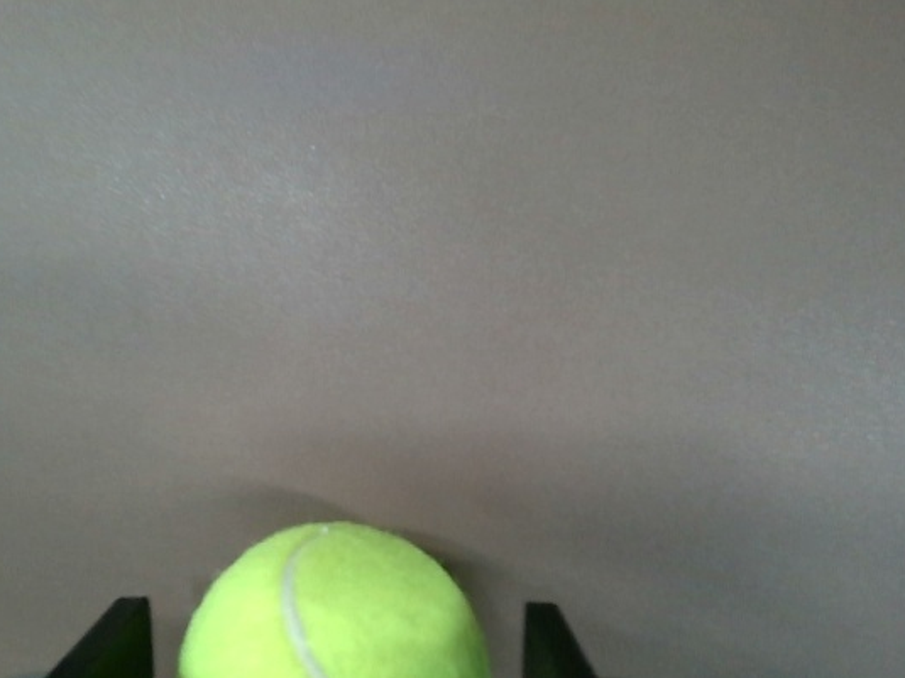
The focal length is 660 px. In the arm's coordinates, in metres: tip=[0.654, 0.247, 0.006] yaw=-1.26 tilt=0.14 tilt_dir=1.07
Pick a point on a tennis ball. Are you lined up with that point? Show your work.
Tennis ball: pixel (335, 655)
Going straight down, the gripper lands at: (343, 617)
Gap right in the picture ≈ 0.006 m
Gap up in the picture ≈ 0.010 m (measured parallel to the ground, though from here the point appears below the landing spot)
Picture right, in the arm's axes = (cos(yaw), sin(yaw)) = (cos(-1.26), sin(-1.26)) = (0.306, -0.952)
Picture up, in the arm's axes = (-sin(yaw), cos(yaw)) = (0.952, 0.306)
Move = gap right × picture right + gap up × picture up = 0.006 × (0.306, -0.952) + 0.010 × (0.952, 0.306) = (0.011, -0.003) m
Target = tip + move = (0.654, 0.247) + (0.011, -0.003) = (0.665, 0.244) m
Length of the move = √(0.011² + (-0.003)²) = 0.011 m
Lined up (within 0.02 m)? 0.011 < 0.02, so yes
